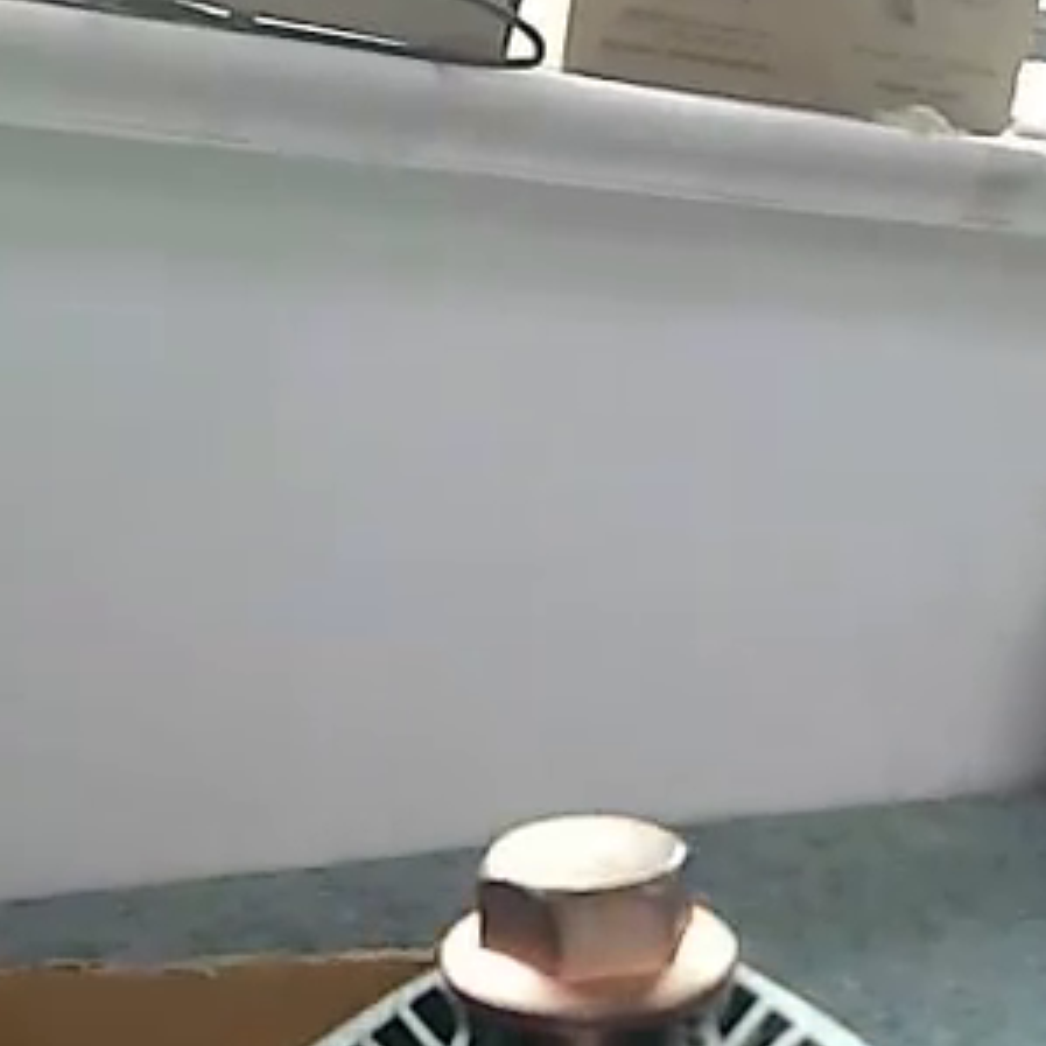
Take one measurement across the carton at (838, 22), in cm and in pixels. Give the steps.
True size ≈ 15.0 cm
Edge pixels: (568, 22), (1033, 22)
Apparent size = 1033 − 568 = 465 px
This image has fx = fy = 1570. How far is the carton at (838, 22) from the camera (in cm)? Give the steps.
Depth = focal length × true size ÷ apparent size = 1570 × 15.0 ÷ 465 = 50.6 cm
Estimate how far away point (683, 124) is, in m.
0.446
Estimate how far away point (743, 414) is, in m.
0.542
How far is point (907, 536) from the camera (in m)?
0.599
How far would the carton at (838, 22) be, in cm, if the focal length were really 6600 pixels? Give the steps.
Depth = focal length × true size ÷ apparent size = 6600 × 15.0 ÷ 465 = 212.9 cm
